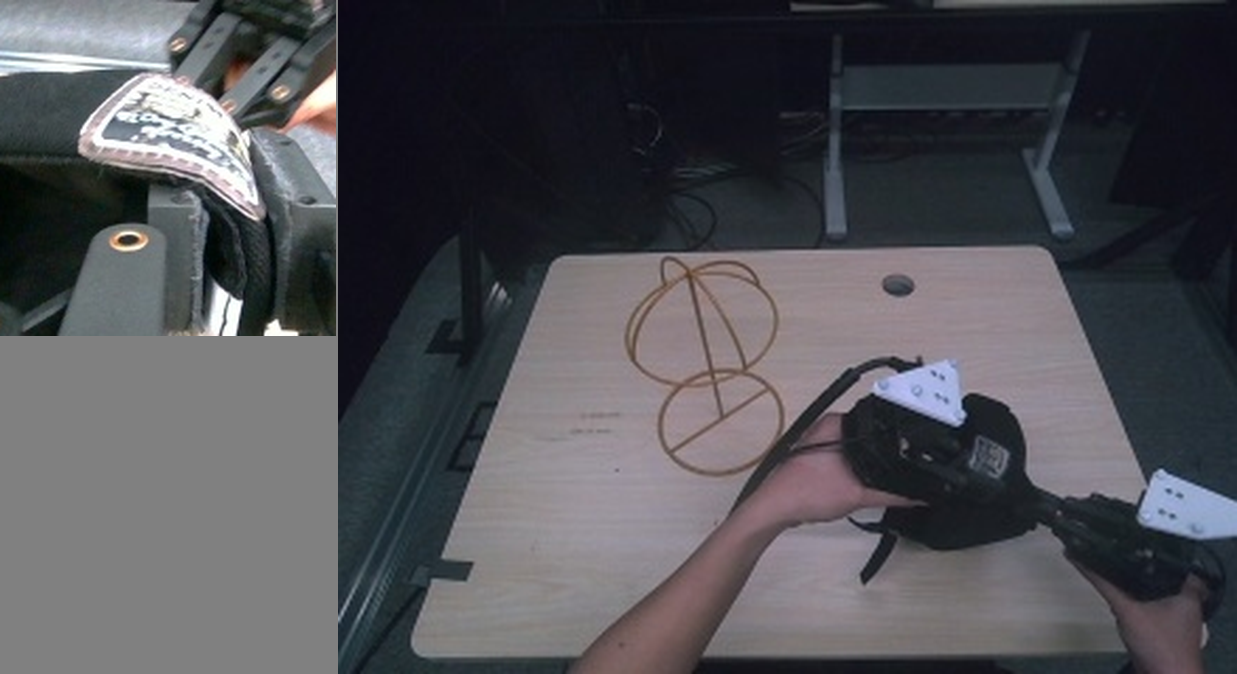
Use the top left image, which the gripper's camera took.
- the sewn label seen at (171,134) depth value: 8.6 cm.
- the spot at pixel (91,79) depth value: 9.9 cm.
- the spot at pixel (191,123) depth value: 9.1 cm.
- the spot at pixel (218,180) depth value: 8.2 cm.
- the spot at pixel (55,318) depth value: 6.8 cm.
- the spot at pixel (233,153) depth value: 9.0 cm.
